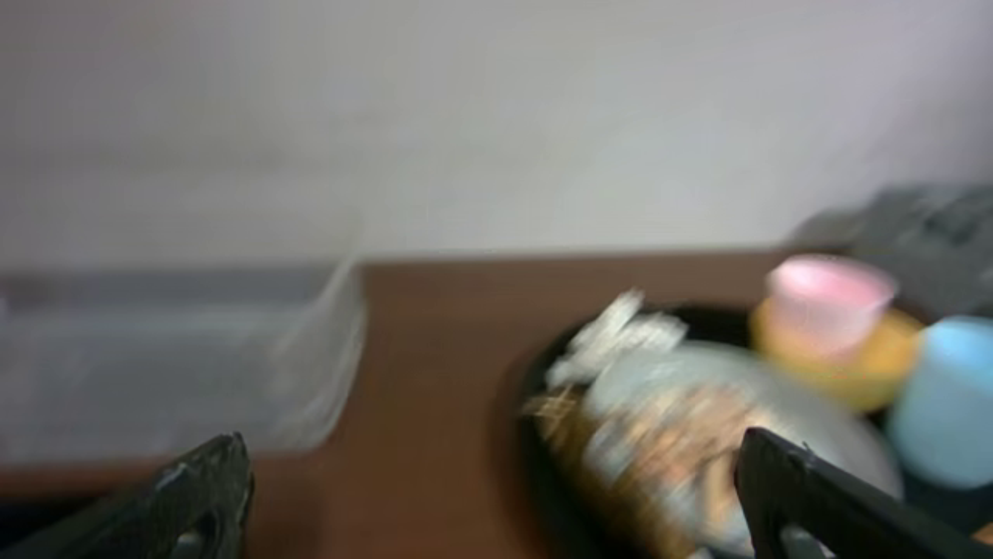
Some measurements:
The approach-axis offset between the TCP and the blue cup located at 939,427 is 17.2 centimeters.
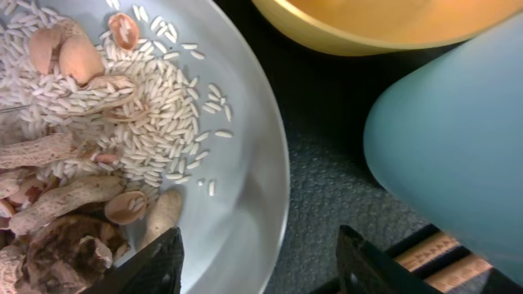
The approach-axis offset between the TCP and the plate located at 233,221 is 2.1 centimeters.
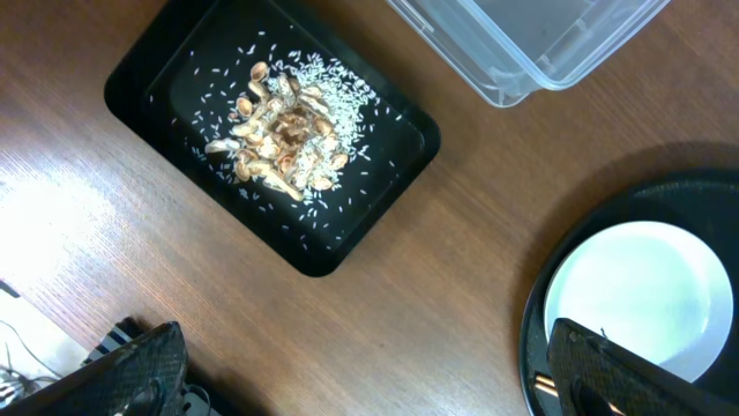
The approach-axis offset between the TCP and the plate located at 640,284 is 24.1 centimeters.
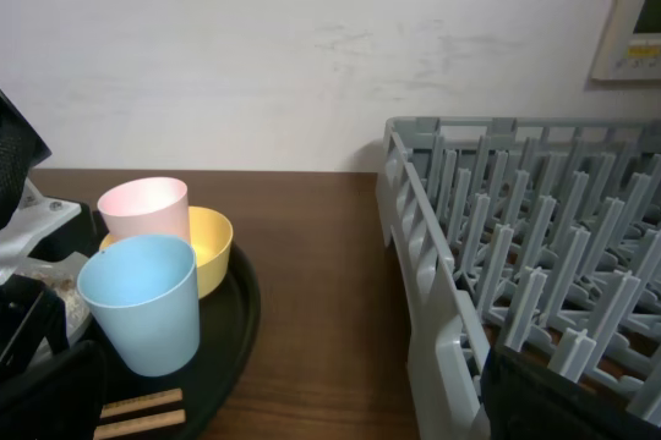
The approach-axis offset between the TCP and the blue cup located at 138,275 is 18.5 centimeters.
